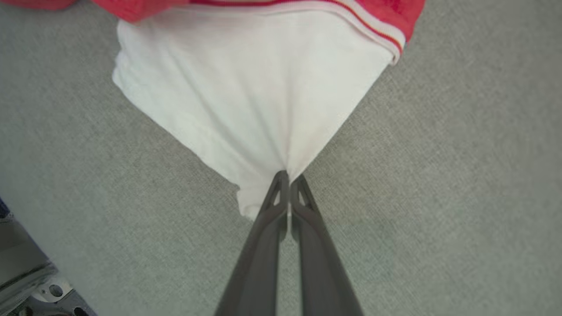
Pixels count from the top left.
camera range to the white sleeve seen at (x=263, y=96) (mm) = 123
the spot at pixel (x=194, y=293) z distance from camera (mm) = 142
est. distance the spot at pixel (x=129, y=76) to the white sleeve seen at (x=263, y=96) (mm) = 81
the spot at pixel (x=50, y=95) depth from viewpoint (mm) = 131
the spot at pixel (x=323, y=64) depth estimate (mm) = 119
distance from camera to the spot at pixel (x=214, y=58) (mm) = 122
camera-to-spot at pixel (x=129, y=76) distance (mm) = 126
